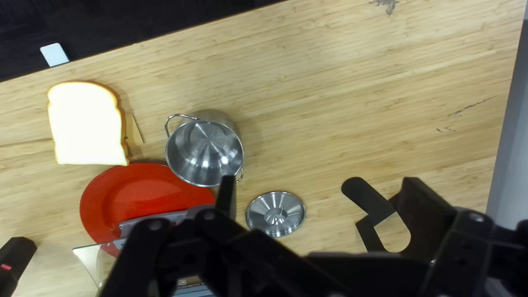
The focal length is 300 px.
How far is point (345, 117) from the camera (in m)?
0.52
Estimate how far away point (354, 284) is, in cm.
8.4
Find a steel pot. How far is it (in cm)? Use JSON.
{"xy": [204, 151], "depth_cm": 52.8}
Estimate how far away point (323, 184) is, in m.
0.59
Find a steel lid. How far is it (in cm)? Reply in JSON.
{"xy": [275, 213], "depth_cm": 61.4}
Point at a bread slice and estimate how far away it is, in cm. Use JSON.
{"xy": [85, 114], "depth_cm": 46.5}
